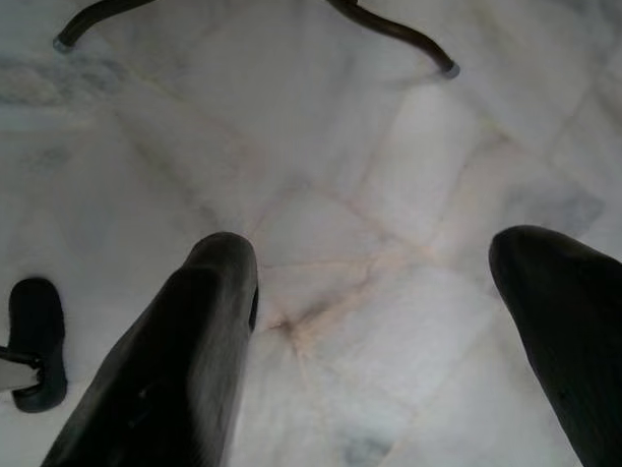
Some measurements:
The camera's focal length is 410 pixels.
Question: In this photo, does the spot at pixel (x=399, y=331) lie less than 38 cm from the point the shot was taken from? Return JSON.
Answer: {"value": false}

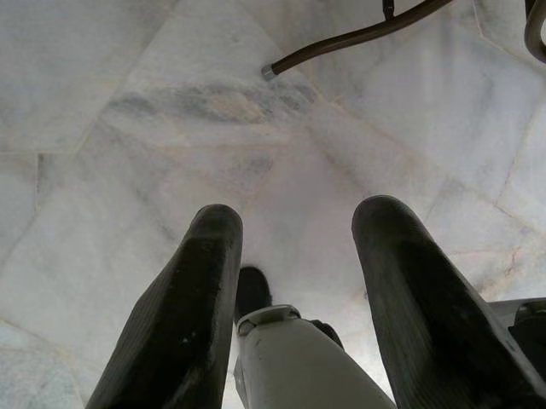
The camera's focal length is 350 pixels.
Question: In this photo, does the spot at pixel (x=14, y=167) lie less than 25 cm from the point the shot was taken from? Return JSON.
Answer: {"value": false}

